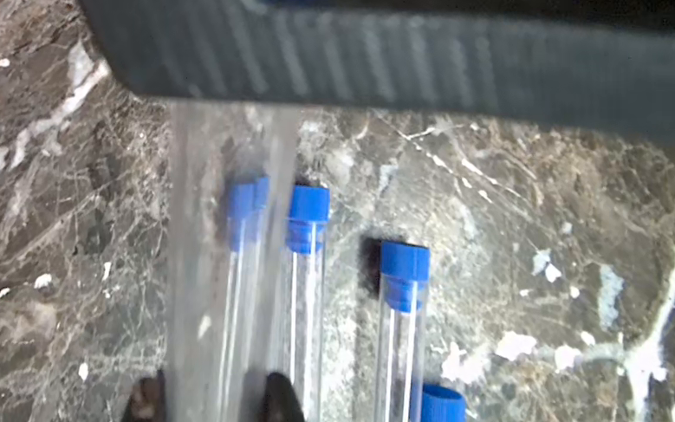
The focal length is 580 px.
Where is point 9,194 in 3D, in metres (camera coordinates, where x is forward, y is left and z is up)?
(0.168, 0.102, 0.003)

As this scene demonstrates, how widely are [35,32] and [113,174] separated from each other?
0.165 ft

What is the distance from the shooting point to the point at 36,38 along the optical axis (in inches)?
6.55

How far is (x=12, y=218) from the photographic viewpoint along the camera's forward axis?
0.17 meters

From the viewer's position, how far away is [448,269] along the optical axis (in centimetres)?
22.7

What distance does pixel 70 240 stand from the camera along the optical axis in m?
0.18

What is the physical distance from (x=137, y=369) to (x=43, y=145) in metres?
0.07

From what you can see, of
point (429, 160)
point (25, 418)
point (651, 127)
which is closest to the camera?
point (651, 127)

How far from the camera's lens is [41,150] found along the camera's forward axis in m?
0.17

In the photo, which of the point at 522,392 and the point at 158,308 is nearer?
the point at 158,308

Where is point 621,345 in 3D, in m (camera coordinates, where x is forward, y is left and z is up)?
(0.255, -0.097, -0.041)

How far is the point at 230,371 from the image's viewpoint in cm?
9.7

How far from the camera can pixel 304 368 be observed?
0.21m

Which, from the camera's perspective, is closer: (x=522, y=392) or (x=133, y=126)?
(x=133, y=126)

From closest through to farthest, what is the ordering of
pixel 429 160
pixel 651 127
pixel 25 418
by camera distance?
pixel 651 127 < pixel 25 418 < pixel 429 160

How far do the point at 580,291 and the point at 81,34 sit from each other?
0.20 m

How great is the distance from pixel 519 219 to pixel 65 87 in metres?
0.17

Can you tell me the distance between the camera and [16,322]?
17.3cm

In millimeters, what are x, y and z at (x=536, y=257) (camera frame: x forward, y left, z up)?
(240, -68, -12)

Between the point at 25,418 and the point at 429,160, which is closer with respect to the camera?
the point at 25,418

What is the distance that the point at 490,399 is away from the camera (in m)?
0.24

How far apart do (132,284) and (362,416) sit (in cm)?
8.7

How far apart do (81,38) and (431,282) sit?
5.65 inches
